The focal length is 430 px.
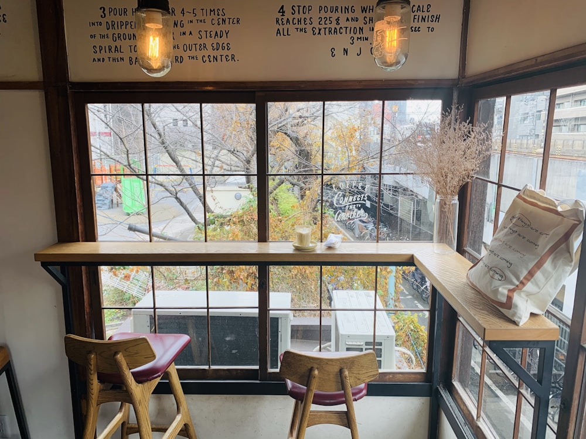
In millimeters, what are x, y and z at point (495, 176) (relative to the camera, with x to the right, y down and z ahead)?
(932, -198, 1992)

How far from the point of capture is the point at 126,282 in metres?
2.56

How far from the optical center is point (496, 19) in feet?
6.22

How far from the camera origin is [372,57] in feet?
7.27

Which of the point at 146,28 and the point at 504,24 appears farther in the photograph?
the point at 504,24

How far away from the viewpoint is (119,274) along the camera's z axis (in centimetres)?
255

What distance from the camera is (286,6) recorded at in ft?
7.20

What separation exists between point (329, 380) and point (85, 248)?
1471mm

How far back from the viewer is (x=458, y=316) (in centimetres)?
238

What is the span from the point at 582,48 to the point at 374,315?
1683mm

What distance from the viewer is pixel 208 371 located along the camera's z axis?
8.49ft

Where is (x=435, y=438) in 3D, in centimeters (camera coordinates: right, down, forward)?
(84, 128, 254)

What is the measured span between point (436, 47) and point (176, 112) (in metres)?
1.41

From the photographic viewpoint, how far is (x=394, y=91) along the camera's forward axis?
7.49 ft

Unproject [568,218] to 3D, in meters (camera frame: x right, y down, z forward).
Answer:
(0.81, 0.00, 1.27)

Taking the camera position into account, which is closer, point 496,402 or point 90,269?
point 496,402

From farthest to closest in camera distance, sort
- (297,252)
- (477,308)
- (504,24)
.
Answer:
1. (297,252)
2. (504,24)
3. (477,308)

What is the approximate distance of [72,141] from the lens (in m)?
2.33

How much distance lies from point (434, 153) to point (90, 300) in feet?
6.80

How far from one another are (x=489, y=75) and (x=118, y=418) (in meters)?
2.37

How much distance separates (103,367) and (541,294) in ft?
5.43

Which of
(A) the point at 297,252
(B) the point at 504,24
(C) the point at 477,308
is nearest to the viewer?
(C) the point at 477,308

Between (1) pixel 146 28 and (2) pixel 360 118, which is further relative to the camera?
(2) pixel 360 118
